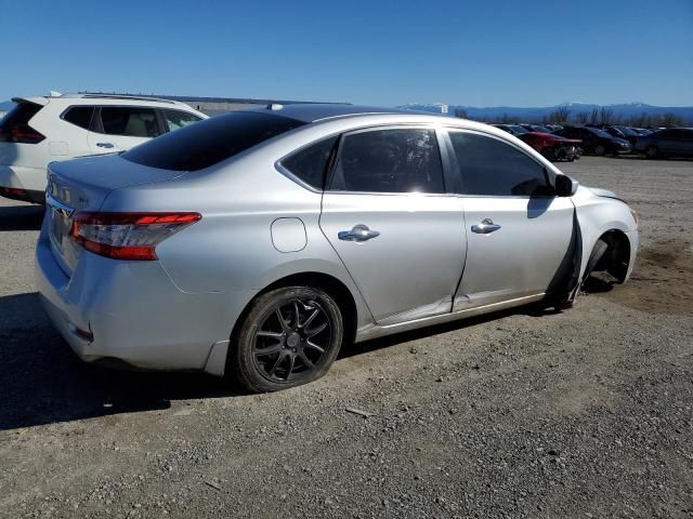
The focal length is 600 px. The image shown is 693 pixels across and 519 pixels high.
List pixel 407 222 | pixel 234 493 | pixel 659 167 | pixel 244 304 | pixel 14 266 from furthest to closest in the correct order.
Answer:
pixel 659 167 > pixel 14 266 > pixel 407 222 > pixel 244 304 > pixel 234 493

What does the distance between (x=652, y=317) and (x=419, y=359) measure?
2348 mm

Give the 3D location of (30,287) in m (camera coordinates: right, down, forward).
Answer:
(-2.73, 0.24, 5.23)

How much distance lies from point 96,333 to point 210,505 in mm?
1021

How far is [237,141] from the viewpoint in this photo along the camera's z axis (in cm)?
362

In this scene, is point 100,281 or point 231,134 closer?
point 100,281

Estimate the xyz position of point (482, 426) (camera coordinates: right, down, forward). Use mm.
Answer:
(737, 907, 3275)

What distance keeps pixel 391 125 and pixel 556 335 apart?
2.10 m

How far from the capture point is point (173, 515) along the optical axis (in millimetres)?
2484

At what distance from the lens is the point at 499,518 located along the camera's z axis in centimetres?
255

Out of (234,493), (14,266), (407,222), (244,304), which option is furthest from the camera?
(14,266)

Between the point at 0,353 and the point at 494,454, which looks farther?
the point at 0,353

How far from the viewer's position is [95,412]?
327 cm

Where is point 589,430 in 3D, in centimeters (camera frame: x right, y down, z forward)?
(132, 93, 327)

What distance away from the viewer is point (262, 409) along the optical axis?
3354mm

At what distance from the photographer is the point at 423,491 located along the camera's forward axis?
2701 mm

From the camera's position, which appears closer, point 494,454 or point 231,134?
point 494,454

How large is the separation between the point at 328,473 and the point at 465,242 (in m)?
1.90

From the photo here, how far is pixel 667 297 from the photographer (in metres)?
5.69

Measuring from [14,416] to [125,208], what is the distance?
50.6 inches

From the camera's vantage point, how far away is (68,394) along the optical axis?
3.43 metres

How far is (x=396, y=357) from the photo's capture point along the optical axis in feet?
13.6

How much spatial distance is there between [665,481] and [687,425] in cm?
66
